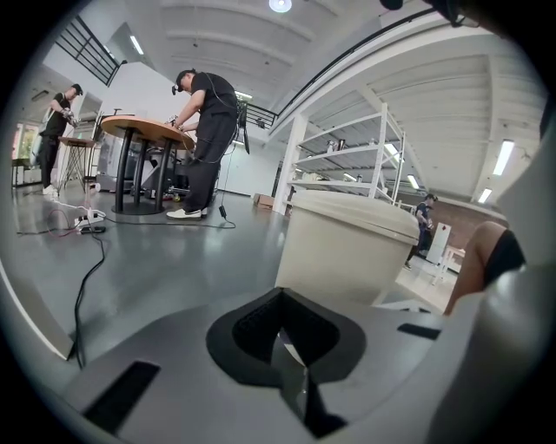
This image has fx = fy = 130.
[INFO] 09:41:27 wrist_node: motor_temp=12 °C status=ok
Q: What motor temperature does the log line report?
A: 12 °C
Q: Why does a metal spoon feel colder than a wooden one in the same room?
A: Metal conducts heat away from your hand faster than wood does.
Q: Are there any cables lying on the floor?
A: Yes, there are cables on the floor on the left side.
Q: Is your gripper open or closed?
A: I can't tell for sure.
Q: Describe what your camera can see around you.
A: This is a fisheye view of a large, bright indoor space with a grey floor, white beams and ceiling lights. A pale lidded container stands close by in front of white shelving, and a person in dark clothes leans over a round wooden table on the left. Other people are further back, and cables run across the floor.
Q: For this image, determine the depth of the point at x=181, y=192. Give it in cm. Answer in JSON.
A: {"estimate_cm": 147.7}
